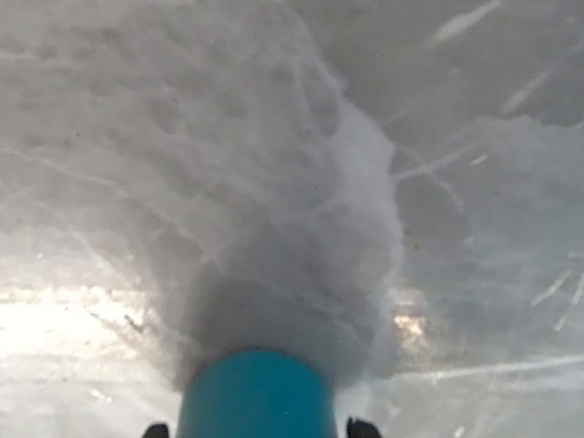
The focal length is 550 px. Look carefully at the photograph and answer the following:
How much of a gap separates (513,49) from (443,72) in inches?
0.45

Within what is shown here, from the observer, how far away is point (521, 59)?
88 mm

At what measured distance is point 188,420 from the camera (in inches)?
3.85

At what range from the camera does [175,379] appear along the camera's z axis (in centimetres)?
11.0

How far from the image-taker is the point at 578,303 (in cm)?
10.9

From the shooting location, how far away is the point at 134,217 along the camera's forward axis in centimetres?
9.5

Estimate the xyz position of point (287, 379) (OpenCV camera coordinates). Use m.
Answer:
(-0.001, 0.025, 0.102)

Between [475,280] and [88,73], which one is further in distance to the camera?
[475,280]

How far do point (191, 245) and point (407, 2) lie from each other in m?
0.05

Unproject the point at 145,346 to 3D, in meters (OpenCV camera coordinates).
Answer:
(-0.028, 0.022, 0.106)

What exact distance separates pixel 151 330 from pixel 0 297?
2.8cm

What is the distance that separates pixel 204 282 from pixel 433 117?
0.05m

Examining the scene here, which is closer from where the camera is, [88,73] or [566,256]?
[88,73]

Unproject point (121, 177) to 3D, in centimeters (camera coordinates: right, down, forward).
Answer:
(-2.9, -0.7, 9.2)

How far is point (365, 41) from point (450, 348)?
0.06m

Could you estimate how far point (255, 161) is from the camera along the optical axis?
0.09 metres

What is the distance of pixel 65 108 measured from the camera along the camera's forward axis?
3.39 inches

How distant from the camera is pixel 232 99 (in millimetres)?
87

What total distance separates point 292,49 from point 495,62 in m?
0.03

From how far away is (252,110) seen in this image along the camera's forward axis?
0.09 meters
